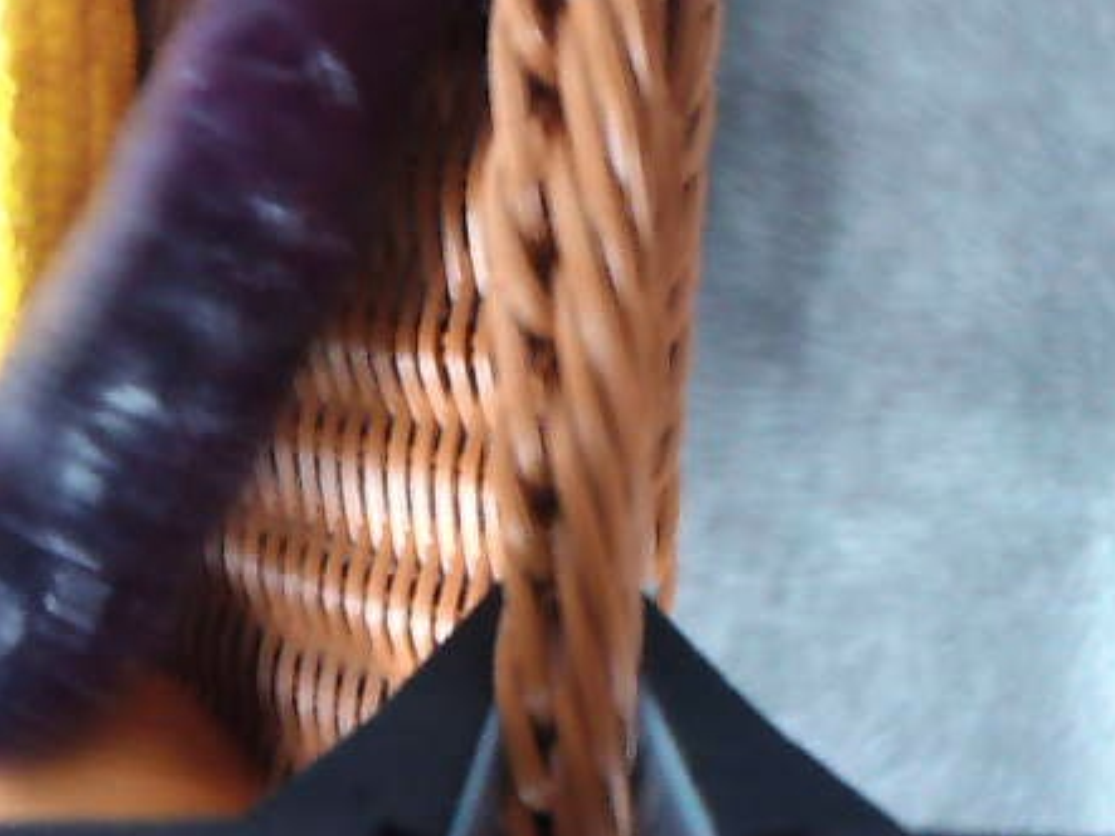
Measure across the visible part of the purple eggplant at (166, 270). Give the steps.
Actual size: about 3.1 cm
Endpoints: (83, 225), (308, 349)
Size in pixels = sqrt((308 - 83)^2 + (349 - 225)^2) = 257 px
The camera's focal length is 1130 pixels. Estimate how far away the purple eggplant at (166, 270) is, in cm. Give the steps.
Distance = focal length * actual size / size in pixels = 1130 * 3.1 / 257 = 13.6 cm
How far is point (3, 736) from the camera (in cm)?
14.3
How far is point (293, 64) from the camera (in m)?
0.13
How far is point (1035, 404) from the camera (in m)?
0.16
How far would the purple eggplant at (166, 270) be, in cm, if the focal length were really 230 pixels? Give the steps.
Distance = focal length * actual size / size in pixels = 230 * 3.1 / 257 = 2.8 cm
